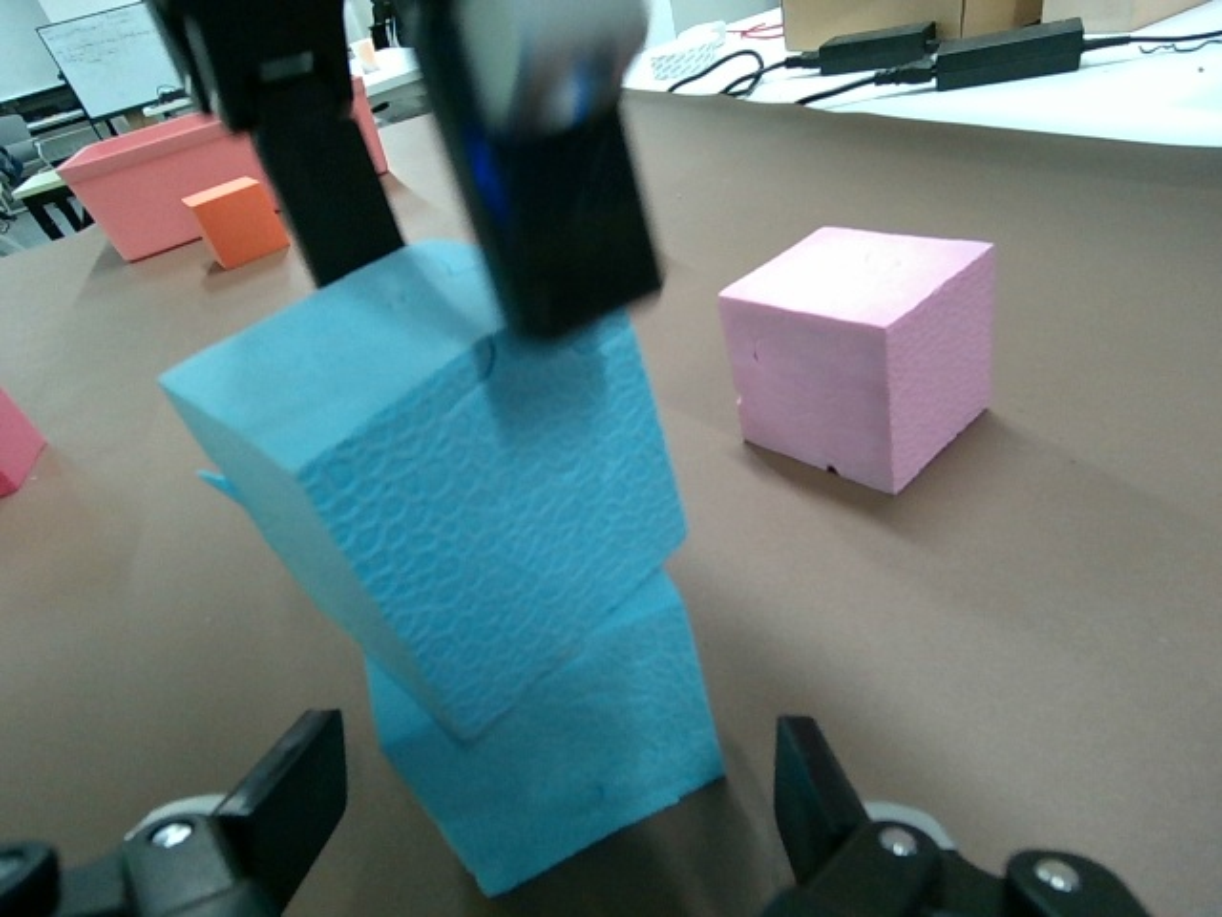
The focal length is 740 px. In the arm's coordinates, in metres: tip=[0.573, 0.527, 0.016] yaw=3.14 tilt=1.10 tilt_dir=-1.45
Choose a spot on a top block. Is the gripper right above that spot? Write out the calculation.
Top block: pixel (434, 459)
Spot straight below the gripper: (567, 730)
Error right in the image ≈ 0.003 m
Error up in the image ≈ -0.010 m (measured parallel to the ground, though from here the point appears above the landing spot)
Image right, in the arm's axes = (cos(yaw), sin(yaw)) = (cos(3.14), sin(3.14)) = (-1.000, 0.002)
Image up, in the arm's axes = (-sin(yaw), cos(yaw)) = (-0.002, -1.000)
Move = error right × image right + error up × image up = 0.003 × (-1.000, 0.002) + (-0.010) × (-0.002, -1.000) = (-0.003, 0.010) m
Goal = tip + move = (0.573, 0.527) + (-0.003, 0.010) = (0.570, 0.537) m
Distance to move = √((-0.003)² + 0.010²) = 0.010 m
Lined up (within 0.02 m)? 0.010 < 0.02, so yes
